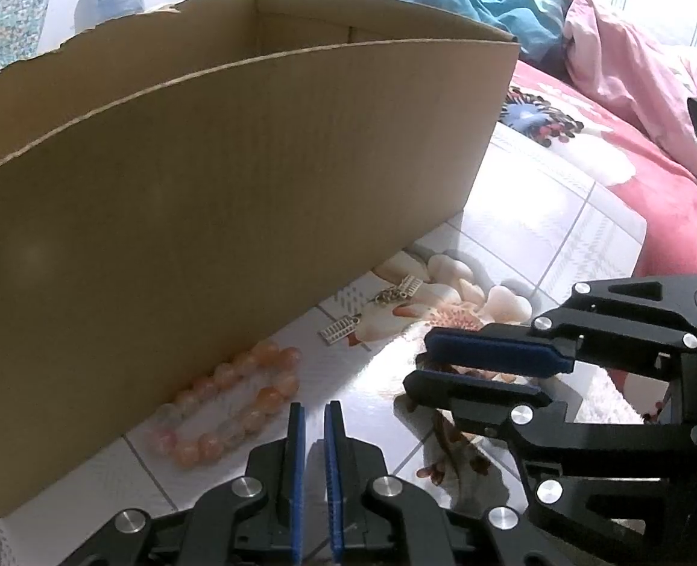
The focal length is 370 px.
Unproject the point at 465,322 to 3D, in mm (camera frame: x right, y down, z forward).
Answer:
(55, 17, 167)

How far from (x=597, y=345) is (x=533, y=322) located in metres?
0.027

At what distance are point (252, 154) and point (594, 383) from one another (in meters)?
0.183

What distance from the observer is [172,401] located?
0.403ft

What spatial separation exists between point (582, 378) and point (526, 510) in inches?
2.96

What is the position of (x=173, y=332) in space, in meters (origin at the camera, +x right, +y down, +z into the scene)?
(-0.051, 0.014, 0.100)

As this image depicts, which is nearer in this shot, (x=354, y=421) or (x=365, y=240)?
(x=354, y=421)

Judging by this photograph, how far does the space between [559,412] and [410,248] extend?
0.386 feet

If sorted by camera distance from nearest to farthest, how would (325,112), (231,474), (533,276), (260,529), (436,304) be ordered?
(260,529)
(325,112)
(231,474)
(436,304)
(533,276)

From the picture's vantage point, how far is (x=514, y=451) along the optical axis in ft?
0.319

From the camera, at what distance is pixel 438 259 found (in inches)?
7.52

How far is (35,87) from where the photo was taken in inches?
6.01

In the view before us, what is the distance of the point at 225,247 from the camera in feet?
0.309

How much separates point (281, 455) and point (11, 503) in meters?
0.118

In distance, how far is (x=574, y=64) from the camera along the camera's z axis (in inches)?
17.86

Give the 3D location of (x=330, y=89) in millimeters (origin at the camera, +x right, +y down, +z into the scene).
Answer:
(-3, -47, 82)

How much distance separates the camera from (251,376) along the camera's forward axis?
0.135 metres

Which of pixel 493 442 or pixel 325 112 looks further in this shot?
pixel 493 442

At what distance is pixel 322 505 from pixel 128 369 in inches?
3.08

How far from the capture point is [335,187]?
0.368 ft

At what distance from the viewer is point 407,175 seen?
14.1 centimetres

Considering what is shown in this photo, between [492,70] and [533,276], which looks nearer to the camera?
[492,70]

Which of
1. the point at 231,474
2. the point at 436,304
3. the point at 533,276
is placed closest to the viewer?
the point at 231,474
